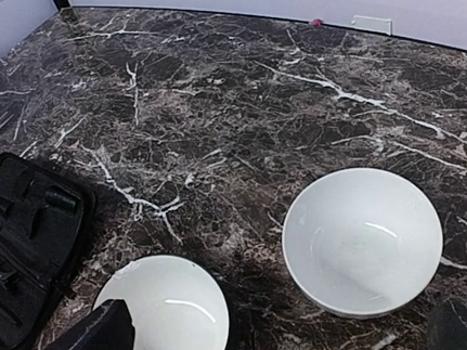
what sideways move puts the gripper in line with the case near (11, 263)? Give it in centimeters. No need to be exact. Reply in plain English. Estimate: 31 cm left.
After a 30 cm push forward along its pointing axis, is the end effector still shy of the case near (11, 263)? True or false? False.
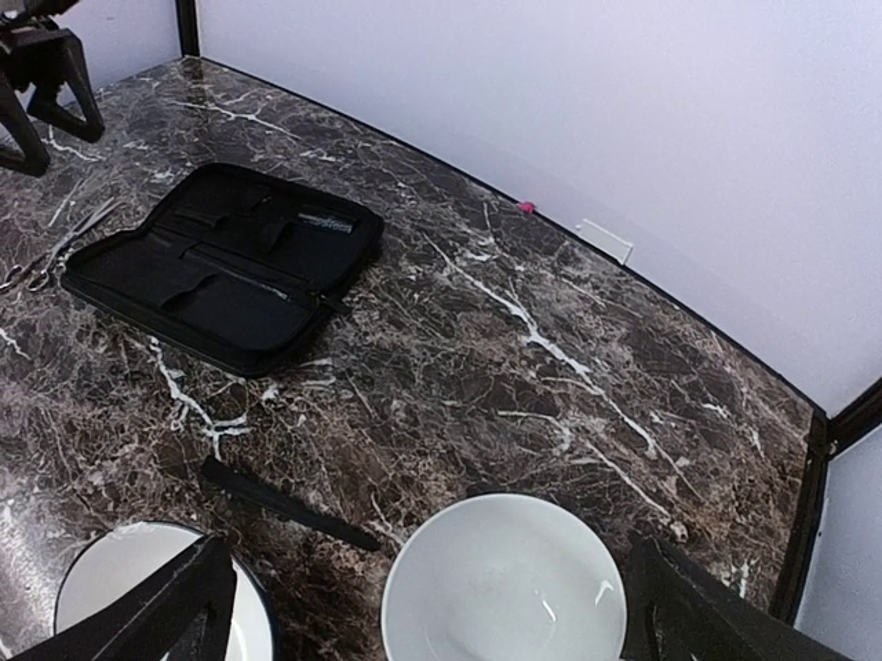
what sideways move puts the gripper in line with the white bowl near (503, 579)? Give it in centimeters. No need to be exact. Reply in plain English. Estimate: 4 cm right.
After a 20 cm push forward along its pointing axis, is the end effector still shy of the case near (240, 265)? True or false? True.
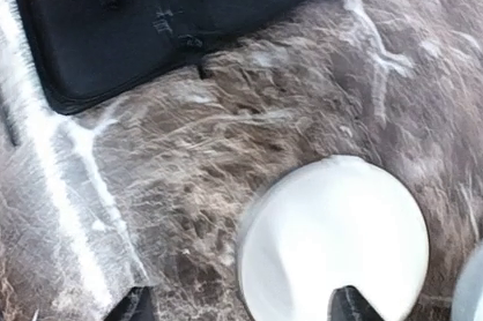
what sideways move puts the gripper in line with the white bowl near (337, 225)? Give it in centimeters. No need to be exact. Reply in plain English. Estimate: 5 cm right.
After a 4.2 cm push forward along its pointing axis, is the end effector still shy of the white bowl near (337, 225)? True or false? True.
